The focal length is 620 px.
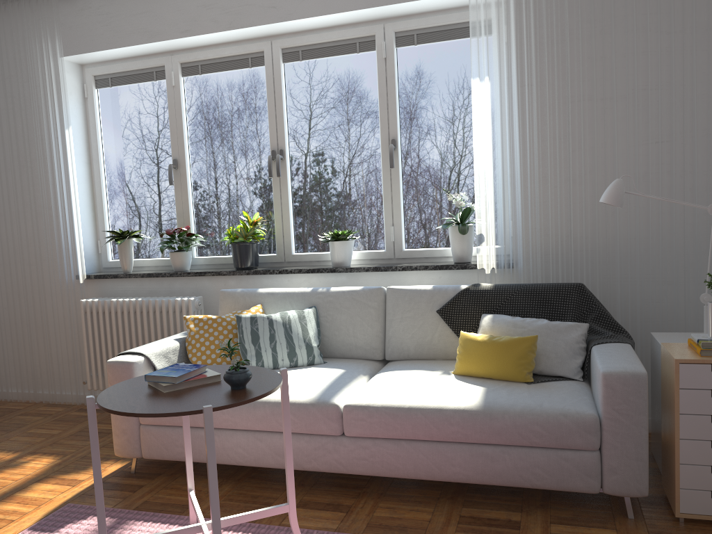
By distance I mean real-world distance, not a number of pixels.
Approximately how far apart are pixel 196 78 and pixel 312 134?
947 millimetres

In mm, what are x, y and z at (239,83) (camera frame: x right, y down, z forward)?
(-787, -1315, 4165)

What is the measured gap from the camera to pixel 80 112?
4.45 m

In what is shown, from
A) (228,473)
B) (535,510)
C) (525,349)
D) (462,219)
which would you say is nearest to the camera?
(535,510)

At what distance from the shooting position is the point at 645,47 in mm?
3115

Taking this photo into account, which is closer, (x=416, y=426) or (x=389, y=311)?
(x=416, y=426)

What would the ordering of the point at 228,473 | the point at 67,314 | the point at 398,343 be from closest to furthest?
the point at 228,473 < the point at 398,343 < the point at 67,314

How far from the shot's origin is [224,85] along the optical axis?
4199 mm

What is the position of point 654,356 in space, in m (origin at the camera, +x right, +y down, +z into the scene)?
(1.41, 0.37, 2.90)

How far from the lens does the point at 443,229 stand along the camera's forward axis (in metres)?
3.86

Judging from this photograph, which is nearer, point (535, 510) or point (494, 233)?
point (535, 510)

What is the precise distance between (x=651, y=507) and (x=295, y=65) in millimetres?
3207

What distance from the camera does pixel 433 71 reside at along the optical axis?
149 inches

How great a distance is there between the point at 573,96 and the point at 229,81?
88.1 inches

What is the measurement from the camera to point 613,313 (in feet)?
10.8

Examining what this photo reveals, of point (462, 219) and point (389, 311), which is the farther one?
point (462, 219)

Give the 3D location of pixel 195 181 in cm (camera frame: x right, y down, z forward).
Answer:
(-113, -68, 434)

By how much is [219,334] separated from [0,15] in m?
2.88

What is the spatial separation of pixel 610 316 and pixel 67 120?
12.0ft

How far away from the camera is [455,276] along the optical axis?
3608 millimetres

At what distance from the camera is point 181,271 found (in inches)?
165

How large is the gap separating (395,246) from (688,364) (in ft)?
6.49

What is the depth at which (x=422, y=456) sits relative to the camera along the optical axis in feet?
8.45
